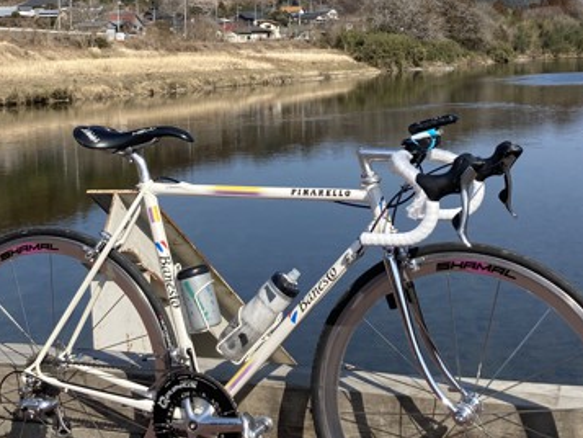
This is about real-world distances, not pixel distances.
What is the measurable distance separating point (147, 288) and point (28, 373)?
1.59ft

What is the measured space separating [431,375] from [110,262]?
3.14 feet

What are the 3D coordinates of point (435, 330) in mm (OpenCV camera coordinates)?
(1016, 780, 6390)

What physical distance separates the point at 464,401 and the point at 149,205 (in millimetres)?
1036

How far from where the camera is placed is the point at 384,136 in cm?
2265

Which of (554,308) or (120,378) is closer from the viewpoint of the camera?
(554,308)

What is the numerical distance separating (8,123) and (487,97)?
21.9 metres

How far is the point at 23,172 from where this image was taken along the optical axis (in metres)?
17.1

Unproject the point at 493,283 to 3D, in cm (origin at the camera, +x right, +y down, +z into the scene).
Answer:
(55, 17, 244)

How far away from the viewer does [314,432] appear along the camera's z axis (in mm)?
2582

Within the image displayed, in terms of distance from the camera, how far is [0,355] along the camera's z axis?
9.25 ft

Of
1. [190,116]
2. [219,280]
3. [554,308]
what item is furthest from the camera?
[190,116]

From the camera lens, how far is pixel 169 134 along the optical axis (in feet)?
8.76

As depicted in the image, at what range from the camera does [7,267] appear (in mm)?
2900

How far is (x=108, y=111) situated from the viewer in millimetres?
30556

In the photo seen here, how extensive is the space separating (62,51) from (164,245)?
5056cm

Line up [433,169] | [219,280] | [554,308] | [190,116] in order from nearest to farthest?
[554,308]
[433,169]
[219,280]
[190,116]

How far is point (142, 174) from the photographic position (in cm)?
257

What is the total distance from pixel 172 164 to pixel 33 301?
12.5 metres

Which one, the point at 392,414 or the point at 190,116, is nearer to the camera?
the point at 392,414

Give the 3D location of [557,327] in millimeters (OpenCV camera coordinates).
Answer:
(1737, 696, 5908)

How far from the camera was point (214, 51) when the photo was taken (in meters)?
64.2

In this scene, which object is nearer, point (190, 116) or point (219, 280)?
point (219, 280)
